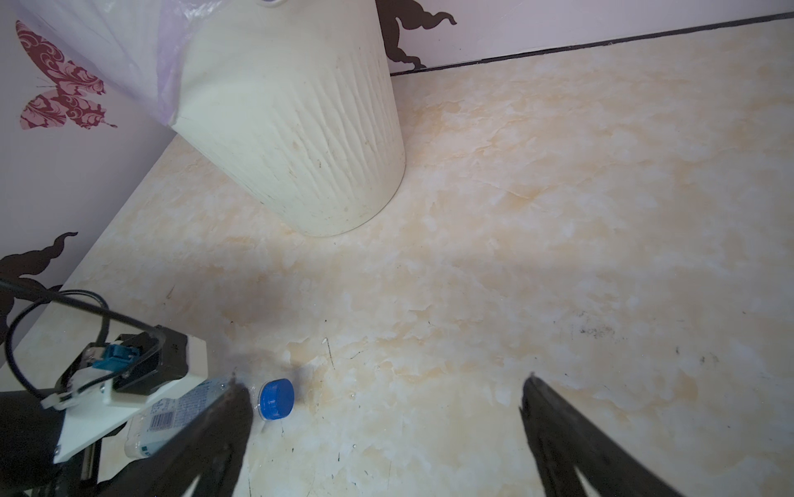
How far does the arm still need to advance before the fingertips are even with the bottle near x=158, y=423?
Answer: 10.3 centimeters
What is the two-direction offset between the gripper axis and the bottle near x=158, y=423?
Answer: left: 21.4 centimeters, then down: 18.2 centimeters
